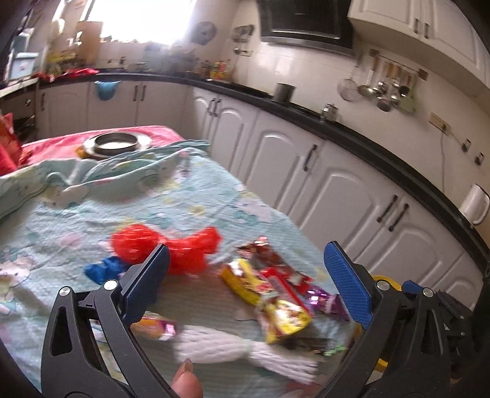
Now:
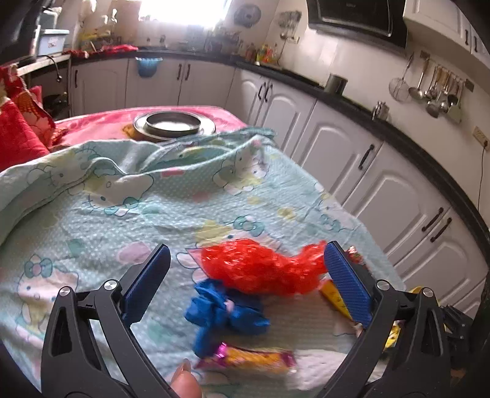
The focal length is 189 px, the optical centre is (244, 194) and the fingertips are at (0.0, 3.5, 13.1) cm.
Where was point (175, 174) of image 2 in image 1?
[104, 182]
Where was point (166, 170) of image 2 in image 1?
[99, 180]
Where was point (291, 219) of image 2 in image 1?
[201, 215]
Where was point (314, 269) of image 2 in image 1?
[197, 249]
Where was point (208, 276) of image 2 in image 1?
[116, 255]
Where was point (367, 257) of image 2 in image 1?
[287, 248]
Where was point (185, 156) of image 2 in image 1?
[117, 169]
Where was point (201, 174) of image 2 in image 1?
[126, 182]
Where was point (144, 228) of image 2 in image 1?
[78, 223]
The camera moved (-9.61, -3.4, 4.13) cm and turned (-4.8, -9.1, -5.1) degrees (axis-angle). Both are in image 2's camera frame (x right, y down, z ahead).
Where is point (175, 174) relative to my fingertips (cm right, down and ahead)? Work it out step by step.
Same point in image 1: (104, 182)
Lens distortion: too large to triangulate
Estimated depth ~ 25.2 cm
Right of the camera ~ -9.8 cm
Down from the camera ~ -2.9 cm
Offset = (right, down, depth) - fingertips = (-9.8, -2.9, 25.2) - (0.0, 3.5, 13.1) = (-9.8, -6.4, 12.1) cm
Between the fingers? no
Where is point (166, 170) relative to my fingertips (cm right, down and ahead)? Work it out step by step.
Same point in image 1: (99, 180)
Lens distortion: too large to triangulate
Estimated depth ~ 24.9 cm
Right of the camera ~ -11.1 cm
Down from the camera ~ -3.4 cm
Offset = (right, down, depth) - fingertips = (-11.1, -3.4, 24.9) - (0.0, 3.5, 13.1) = (-11.1, -6.9, 11.8) cm
Between the fingers? no
